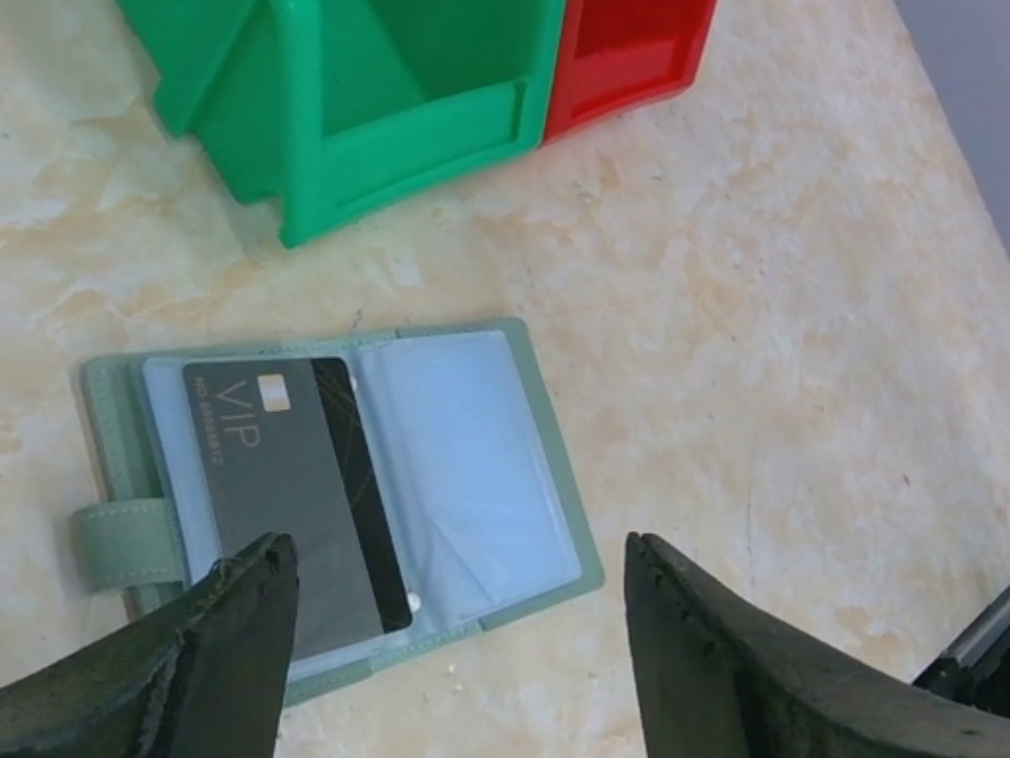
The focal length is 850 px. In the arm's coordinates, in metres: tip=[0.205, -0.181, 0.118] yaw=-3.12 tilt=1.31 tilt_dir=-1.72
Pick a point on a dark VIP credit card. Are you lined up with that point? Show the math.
Dark VIP credit card: pixel (274, 406)
Spot straight below the gripper: (250, 641)
Offset right in the picture ≈ -0.004 m
Offset up in the picture ≈ 0.064 m
Picture right, in the arm's axes = (cos(yaw), sin(yaw)) = (cos(-3.12), sin(-3.12)) = (-1.000, -0.022)
Picture up, in the arm's axes = (-sin(yaw), cos(yaw)) = (0.022, -1.000)
Move = offset right · picture right + offset up · picture up = -0.004 · (-1.000, -0.022) + 0.064 · (0.022, -1.000) = (0.005, -0.064) m
Target = tip + move = (0.205, -0.181) + (0.005, -0.064) = (0.210, -0.245) m
Distance to move = √(0.005² + (-0.064)²) = 0.064 m
Lined up (within 0.02 m)? 0.064 ≥ 0.02, so no
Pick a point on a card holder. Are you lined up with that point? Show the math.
Card holder: pixel (495, 544)
Spot straight below the gripper: (250, 641)
Offset right in the picture ≈ 0.077 m
Offset up in the picture ≈ 0.037 m
Picture right, in the arm's axes = (cos(yaw), sin(yaw)) = (cos(-3.12), sin(-3.12)) = (-1.000, -0.022)
Picture up, in the arm's axes = (-sin(yaw), cos(yaw)) = (0.022, -1.000)
Move = offset right · picture right + offset up · picture up = 0.077 · (-1.000, -0.022) + 0.037 · (0.022, -1.000) = (-0.076, -0.039) m
Target = tip + move = (0.205, -0.181) + (-0.076, -0.039) = (0.129, -0.220) m
Distance to move = √((-0.076)² + (-0.039)²) = 0.085 m
Lined up (within 0.02 m)? 0.085 ≥ 0.02, so no
